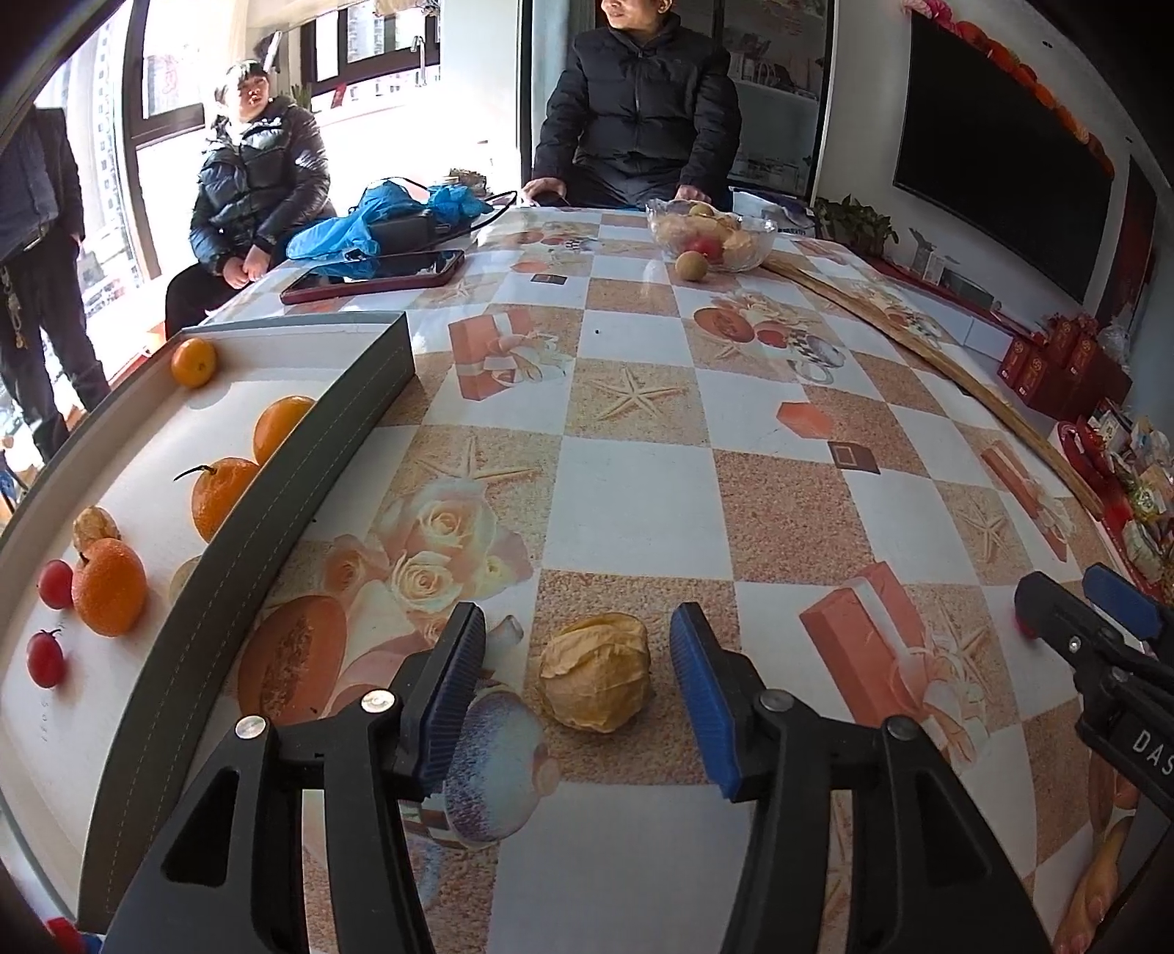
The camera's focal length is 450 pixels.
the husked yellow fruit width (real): 2.7 centimetres
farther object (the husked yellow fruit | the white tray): the white tray
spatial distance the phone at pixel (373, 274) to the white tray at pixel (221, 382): 16.6 centimetres
